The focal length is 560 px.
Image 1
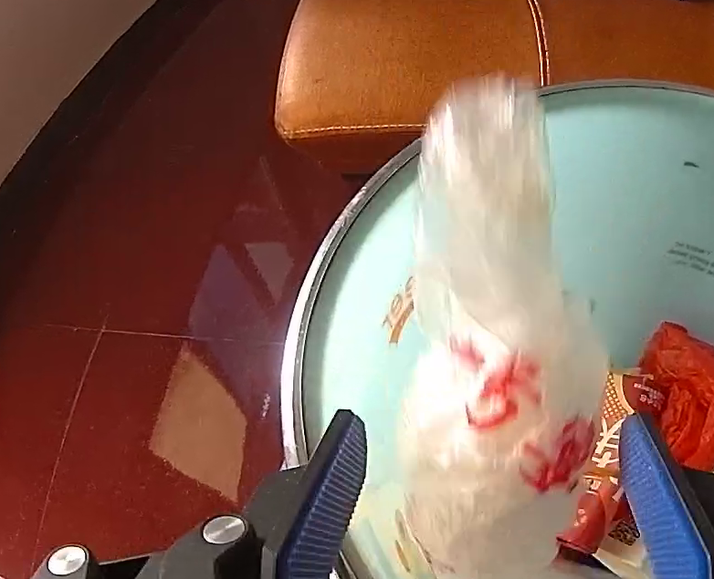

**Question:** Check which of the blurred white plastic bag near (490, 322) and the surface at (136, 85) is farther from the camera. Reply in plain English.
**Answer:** The surface at (136, 85), I'd say.

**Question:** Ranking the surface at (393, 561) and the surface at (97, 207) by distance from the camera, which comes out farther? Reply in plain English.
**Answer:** The surface at (97, 207) is more distant.

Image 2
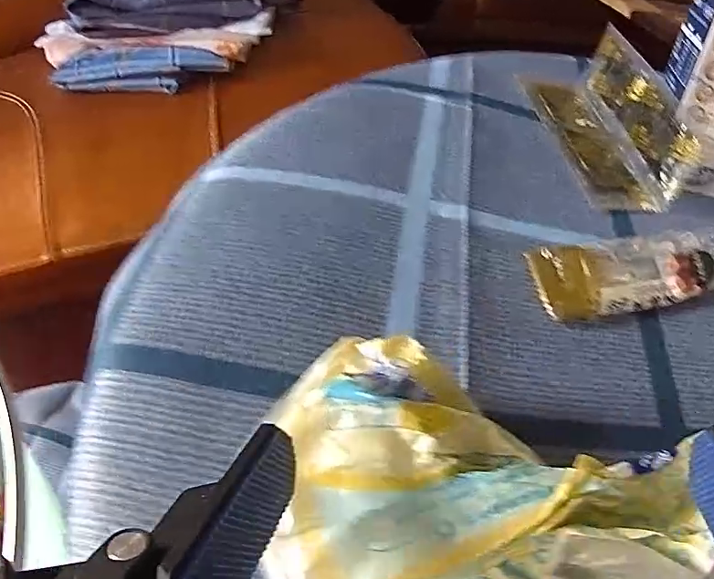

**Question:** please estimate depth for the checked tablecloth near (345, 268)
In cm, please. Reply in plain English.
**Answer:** That's 21.9 cm.

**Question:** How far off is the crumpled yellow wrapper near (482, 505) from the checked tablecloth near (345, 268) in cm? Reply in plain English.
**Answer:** 11.8 cm or so.

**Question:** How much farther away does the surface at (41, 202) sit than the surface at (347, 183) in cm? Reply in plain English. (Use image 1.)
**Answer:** Just about 22.9 cm.

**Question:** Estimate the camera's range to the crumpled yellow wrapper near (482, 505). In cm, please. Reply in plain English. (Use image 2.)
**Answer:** Roughly 12.1 cm.

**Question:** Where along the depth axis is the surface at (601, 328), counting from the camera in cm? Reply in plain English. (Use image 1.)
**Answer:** 28.0 cm or so.

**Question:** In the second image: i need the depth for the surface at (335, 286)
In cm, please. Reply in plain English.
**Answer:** I'd estimate 21.2 cm.

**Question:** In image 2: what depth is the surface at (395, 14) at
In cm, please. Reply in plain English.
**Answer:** 162.9 cm, roughly.

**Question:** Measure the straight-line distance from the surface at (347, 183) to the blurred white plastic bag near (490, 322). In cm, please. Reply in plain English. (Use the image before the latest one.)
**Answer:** Around 97.4 cm.

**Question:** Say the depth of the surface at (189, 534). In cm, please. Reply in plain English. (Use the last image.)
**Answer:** I'd say 7.8 cm.

